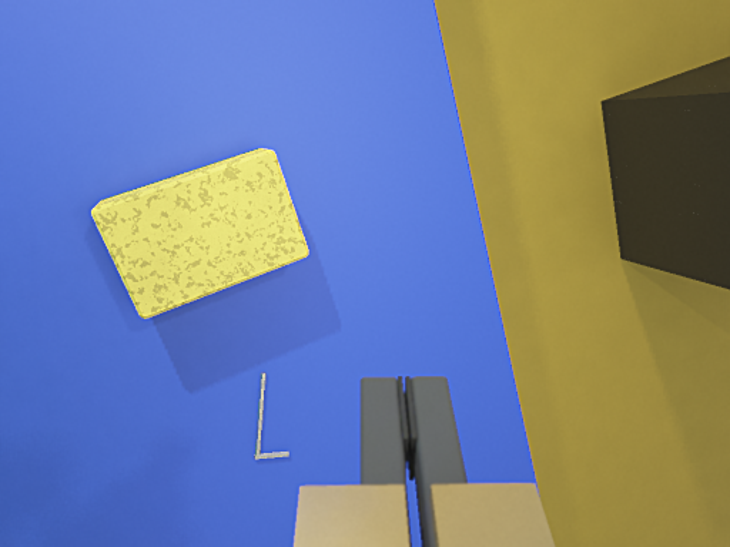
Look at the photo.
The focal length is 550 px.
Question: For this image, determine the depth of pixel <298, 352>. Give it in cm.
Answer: 38.6 cm.

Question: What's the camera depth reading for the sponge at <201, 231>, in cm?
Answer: 30.6 cm.

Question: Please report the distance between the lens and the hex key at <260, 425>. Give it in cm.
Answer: 38.5 cm.

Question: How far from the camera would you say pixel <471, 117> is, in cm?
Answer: 130.7 cm.

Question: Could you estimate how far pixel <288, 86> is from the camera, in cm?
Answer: 34.1 cm.

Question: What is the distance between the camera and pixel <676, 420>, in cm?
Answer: 180.7 cm.

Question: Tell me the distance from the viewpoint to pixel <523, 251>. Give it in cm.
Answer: 144.8 cm.

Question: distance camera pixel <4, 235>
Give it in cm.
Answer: 30.9 cm.

